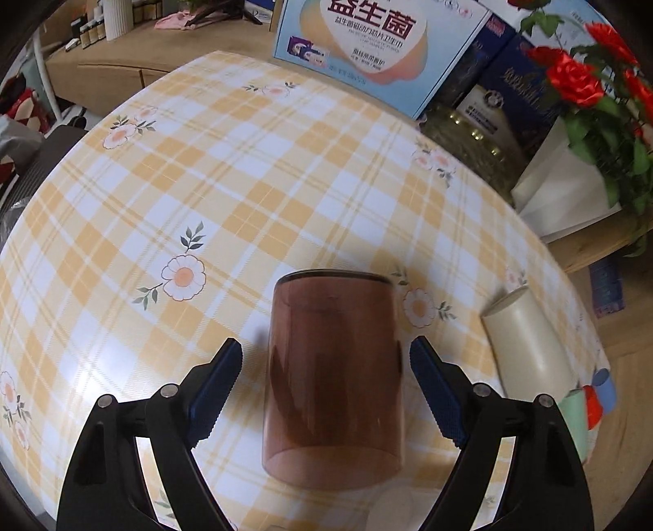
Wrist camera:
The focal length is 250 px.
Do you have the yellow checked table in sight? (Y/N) Y
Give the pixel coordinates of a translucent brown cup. (335, 376)
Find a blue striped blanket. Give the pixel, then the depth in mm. no blue striped blanket in this image
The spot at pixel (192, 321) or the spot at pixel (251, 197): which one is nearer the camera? spot at pixel (192, 321)
